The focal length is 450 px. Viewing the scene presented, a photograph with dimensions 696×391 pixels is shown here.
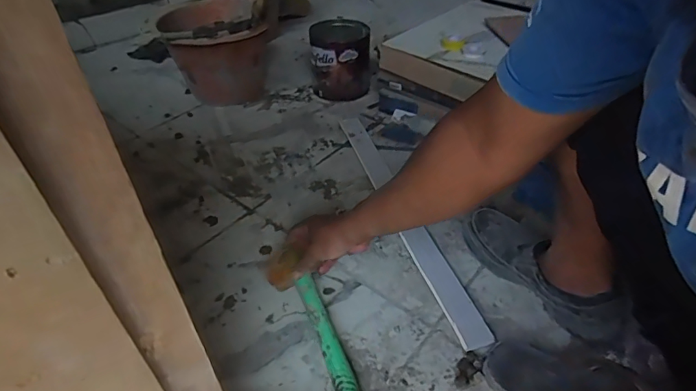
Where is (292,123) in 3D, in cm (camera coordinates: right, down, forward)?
(-13.3, -17.4, 108.6)

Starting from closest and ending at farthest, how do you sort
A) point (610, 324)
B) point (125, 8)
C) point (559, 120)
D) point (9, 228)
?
point (9, 228) < point (559, 120) < point (610, 324) < point (125, 8)

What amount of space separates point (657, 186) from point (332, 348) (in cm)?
42.8

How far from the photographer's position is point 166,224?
82.7cm

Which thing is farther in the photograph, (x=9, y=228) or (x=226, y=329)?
(x=226, y=329)

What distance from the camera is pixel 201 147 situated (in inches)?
40.16

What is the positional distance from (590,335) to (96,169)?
66.5cm

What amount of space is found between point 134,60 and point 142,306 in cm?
133.2

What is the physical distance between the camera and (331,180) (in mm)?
921

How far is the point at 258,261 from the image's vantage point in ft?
2.492

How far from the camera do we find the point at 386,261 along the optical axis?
759 millimetres

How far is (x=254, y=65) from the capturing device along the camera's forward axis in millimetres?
1156

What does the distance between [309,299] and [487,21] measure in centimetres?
85.1

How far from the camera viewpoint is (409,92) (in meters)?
1.050

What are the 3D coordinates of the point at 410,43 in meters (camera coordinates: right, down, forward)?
(0.145, -0.352, 1.052)

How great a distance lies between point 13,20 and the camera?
156mm

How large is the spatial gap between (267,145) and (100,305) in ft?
2.675

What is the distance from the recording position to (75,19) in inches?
55.69

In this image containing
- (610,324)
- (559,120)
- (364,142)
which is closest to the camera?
(559,120)

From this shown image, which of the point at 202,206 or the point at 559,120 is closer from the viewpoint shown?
the point at 559,120

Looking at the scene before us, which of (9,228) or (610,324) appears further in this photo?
(610,324)

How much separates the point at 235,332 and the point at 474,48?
2.575 feet

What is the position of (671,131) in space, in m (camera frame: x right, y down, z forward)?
(0.174, -0.034, 0.246)
